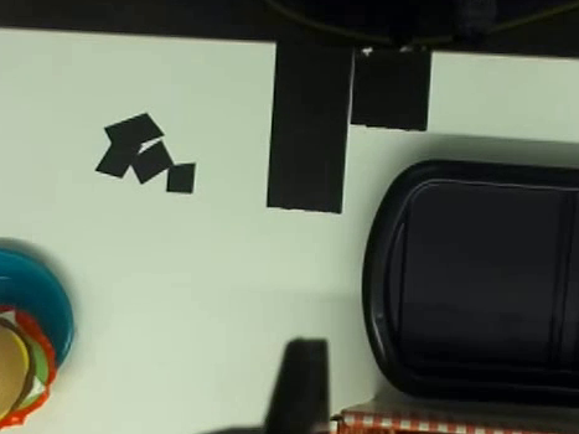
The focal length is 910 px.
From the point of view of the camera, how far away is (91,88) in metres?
0.626

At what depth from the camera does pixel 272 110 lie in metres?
0.609

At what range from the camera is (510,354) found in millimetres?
595

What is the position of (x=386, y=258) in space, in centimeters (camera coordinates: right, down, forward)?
(6.2, 2.7, 58.0)

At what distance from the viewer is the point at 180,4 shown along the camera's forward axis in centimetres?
143.5

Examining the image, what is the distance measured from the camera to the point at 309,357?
0.148 m

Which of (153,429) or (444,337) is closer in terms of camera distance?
(444,337)

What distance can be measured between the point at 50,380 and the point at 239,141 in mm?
202

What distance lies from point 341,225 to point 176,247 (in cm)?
11.3

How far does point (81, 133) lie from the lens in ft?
2.068

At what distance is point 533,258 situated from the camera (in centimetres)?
58.4

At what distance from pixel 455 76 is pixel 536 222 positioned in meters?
0.109

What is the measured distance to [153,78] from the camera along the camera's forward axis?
0.619 metres

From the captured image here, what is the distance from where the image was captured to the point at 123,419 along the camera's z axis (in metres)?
0.645

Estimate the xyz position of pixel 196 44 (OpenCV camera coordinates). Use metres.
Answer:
(-0.059, -0.113, 0.613)

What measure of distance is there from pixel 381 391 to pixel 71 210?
0.243 m

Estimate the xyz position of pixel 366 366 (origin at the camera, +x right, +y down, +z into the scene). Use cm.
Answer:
(5.3, 10.2, 61.7)

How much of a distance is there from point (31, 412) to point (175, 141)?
214 mm

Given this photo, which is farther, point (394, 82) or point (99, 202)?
point (99, 202)

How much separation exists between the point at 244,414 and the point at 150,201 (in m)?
0.160
